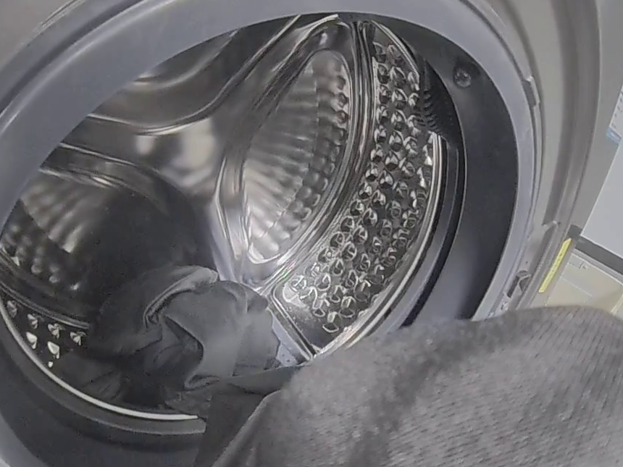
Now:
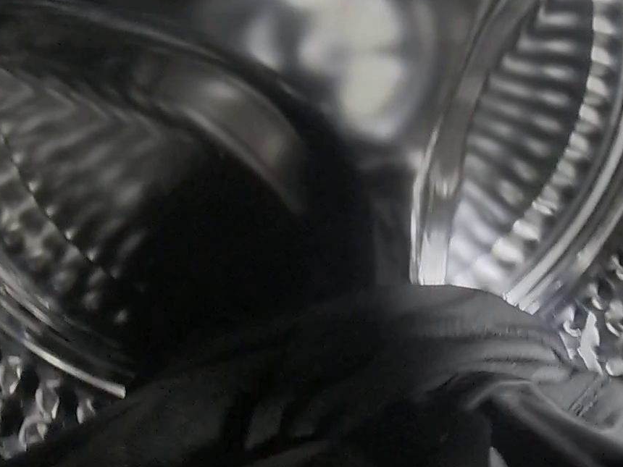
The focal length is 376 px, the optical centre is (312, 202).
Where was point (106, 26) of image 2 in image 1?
[83, 155]
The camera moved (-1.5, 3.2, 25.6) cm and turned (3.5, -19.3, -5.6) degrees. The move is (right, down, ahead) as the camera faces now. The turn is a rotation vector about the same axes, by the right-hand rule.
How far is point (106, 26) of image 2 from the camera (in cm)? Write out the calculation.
Match in image 1: (83, 155)
Lens distortion: too large to triangulate
Estimated depth ≈ 13.1 cm
